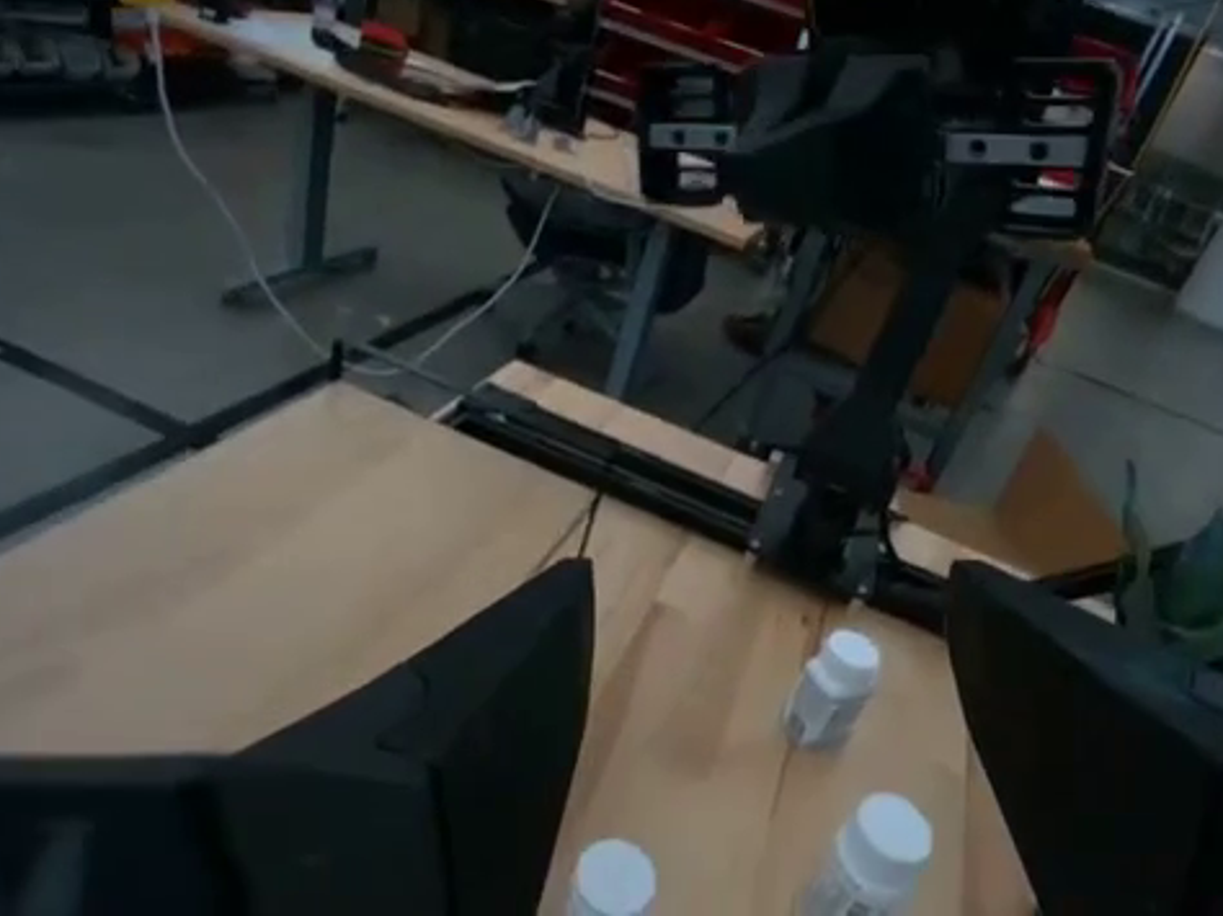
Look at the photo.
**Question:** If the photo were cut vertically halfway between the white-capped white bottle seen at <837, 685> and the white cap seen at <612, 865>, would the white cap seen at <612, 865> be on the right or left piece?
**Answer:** left

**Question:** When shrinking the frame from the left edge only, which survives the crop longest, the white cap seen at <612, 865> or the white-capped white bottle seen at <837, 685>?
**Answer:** the white-capped white bottle

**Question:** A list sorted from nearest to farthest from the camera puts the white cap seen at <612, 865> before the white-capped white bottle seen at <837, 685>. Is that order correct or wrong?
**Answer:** correct

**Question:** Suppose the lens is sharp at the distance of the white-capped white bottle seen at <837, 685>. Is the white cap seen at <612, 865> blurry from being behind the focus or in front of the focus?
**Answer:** in front of the focus

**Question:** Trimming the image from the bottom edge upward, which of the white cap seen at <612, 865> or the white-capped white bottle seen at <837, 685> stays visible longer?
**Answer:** the white-capped white bottle

